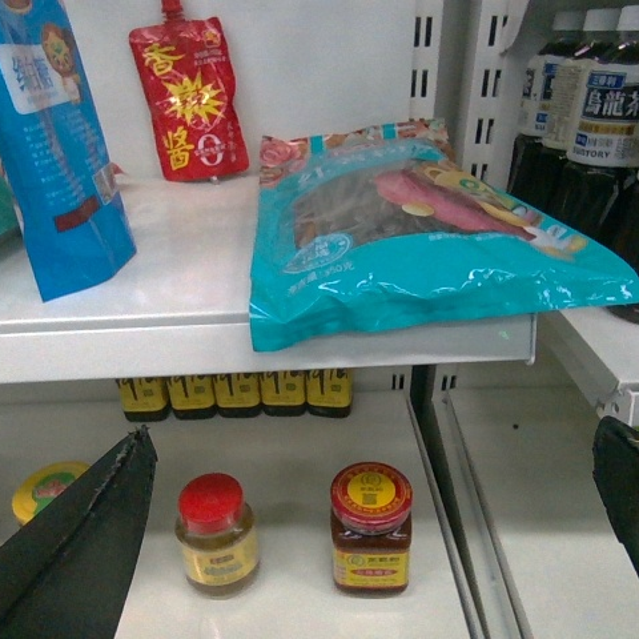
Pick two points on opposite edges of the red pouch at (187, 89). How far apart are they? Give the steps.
Real size: about 9.4 cm
Endpoints: (146, 100), (234, 78)
Size in pixels = sqrt((234 - 146)^2 + (100 - 78)^2) = 91 px
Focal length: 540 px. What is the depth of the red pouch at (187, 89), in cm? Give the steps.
Depth = focal length * real size / size in pixels = 540 * 9.4 / 91 = 55.8 cm
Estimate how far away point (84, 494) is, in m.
0.080
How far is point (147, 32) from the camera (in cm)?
52.9
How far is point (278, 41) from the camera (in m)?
0.546
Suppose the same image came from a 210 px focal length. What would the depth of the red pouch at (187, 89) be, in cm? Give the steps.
Depth = focal length * real size / size in pixels = 210 * 9.4 / 91 = 21.7 cm
